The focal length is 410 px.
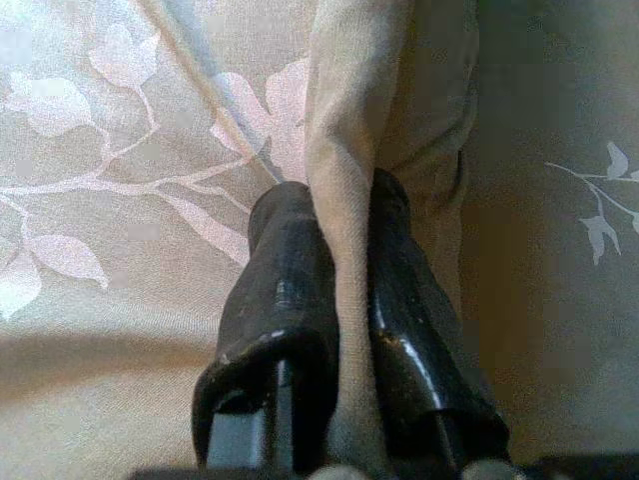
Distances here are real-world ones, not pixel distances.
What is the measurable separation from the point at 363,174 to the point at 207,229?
4.8 cm

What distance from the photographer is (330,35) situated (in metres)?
0.078

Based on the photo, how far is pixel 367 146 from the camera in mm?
71

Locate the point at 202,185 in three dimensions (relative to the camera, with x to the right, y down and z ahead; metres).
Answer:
(-0.029, -0.013, 0.101)

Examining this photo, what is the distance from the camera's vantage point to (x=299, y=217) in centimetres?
6.5

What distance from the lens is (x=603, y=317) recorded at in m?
0.192

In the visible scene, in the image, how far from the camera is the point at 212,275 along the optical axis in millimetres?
94

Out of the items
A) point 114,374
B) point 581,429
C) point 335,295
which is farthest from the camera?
point 581,429

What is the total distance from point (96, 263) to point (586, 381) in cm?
20.7

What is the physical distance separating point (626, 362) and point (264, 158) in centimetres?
19.5

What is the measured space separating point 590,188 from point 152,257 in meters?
0.219

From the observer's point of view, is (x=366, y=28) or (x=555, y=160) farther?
(x=555, y=160)

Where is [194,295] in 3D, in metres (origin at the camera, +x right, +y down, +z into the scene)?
(-0.028, 0.013, 0.091)

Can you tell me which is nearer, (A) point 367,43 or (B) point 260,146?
(A) point 367,43

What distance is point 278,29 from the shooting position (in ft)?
0.350

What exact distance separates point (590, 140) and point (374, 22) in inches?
7.97

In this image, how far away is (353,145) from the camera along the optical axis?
0.068m

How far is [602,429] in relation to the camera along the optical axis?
180 millimetres

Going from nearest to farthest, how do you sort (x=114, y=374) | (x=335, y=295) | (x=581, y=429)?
(x=335, y=295), (x=114, y=374), (x=581, y=429)

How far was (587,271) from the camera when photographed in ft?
0.650

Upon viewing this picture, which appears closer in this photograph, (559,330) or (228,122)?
(228,122)

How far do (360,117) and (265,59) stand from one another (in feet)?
0.164

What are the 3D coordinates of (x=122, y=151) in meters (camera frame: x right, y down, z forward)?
(-0.050, -0.022, 0.102)
